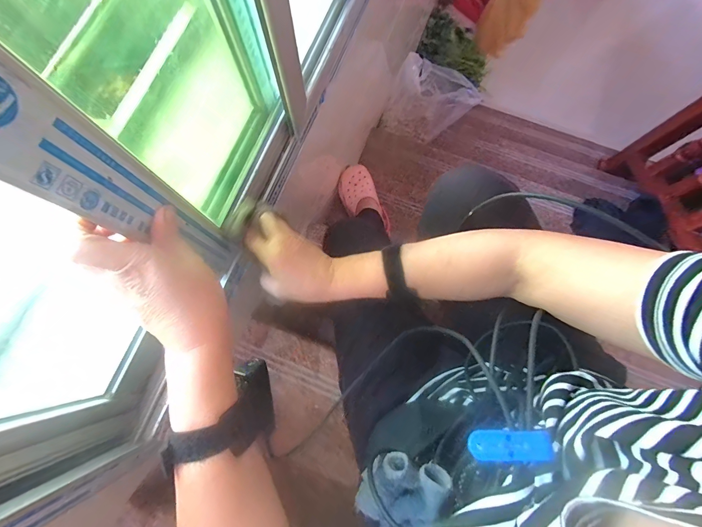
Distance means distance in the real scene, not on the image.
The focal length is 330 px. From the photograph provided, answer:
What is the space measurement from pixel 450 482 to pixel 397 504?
2.83 inches

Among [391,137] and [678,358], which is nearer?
[678,358]

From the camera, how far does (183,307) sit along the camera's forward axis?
25.3 centimetres

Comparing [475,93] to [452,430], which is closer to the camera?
[452,430]

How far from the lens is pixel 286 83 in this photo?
1.278ft

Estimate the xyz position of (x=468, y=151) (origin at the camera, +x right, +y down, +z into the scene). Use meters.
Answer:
(0.500, -0.475, 1.394)

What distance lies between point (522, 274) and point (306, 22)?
0.868 metres

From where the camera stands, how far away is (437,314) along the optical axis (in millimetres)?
470

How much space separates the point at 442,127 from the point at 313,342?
1.016 meters

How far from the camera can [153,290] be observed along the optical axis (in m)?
0.246

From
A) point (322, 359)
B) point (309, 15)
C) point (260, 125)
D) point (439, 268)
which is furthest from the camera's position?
point (309, 15)

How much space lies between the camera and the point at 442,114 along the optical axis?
118.9 cm

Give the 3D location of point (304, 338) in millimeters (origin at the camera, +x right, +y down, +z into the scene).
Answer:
(-85, 138, 604)

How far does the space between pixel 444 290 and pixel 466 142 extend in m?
1.228

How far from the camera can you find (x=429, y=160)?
121.8 centimetres

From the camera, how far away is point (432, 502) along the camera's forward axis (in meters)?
0.296

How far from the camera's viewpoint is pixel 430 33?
1701 mm

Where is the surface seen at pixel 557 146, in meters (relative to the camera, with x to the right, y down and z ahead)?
(1.050, -0.594, 1.671)

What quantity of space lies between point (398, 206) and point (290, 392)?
0.601m

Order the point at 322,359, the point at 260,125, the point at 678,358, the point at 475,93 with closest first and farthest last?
the point at 678,358
the point at 260,125
the point at 322,359
the point at 475,93

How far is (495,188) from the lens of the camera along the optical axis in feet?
1.390

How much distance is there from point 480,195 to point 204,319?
36.7 centimetres

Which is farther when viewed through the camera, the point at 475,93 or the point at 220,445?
the point at 475,93
